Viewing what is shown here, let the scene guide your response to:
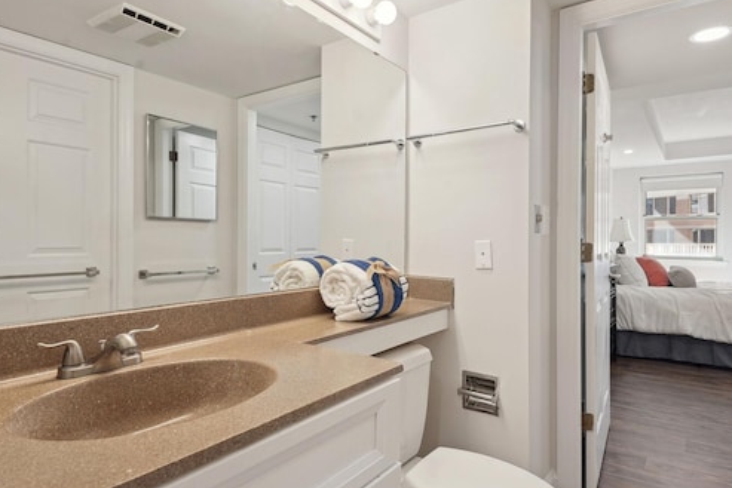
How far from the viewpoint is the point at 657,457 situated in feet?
7.07

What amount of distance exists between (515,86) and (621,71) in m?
1.43

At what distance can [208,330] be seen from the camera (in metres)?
1.26

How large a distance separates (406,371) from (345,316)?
0.92 ft

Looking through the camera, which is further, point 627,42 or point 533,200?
point 627,42

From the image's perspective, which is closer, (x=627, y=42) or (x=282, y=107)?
(x=282, y=107)

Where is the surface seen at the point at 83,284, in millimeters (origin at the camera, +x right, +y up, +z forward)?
(-648, -93, 1057)

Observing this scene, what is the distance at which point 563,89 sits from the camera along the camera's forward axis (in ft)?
5.87

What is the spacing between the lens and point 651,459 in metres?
2.14

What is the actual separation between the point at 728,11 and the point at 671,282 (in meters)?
3.02

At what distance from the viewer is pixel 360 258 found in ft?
6.00

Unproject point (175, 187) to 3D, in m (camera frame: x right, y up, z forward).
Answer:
(-0.52, 0.16, 1.26)

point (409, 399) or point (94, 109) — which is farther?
point (409, 399)

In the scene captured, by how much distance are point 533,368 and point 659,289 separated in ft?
10.1

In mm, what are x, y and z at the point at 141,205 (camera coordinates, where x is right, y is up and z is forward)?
(-566, 97, 1155)

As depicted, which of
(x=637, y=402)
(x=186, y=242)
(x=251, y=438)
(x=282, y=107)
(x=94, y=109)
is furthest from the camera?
(x=637, y=402)

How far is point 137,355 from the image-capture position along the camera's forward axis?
3.30 feet

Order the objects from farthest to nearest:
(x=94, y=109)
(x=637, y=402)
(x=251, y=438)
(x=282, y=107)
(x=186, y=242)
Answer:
(x=637, y=402) > (x=282, y=107) > (x=186, y=242) > (x=94, y=109) > (x=251, y=438)

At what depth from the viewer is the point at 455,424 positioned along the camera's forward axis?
69.8 inches

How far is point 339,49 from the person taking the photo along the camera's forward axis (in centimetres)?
169

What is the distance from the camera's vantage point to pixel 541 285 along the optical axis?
168 cm

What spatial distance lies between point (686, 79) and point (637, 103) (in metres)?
0.73

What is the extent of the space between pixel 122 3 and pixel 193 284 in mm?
731
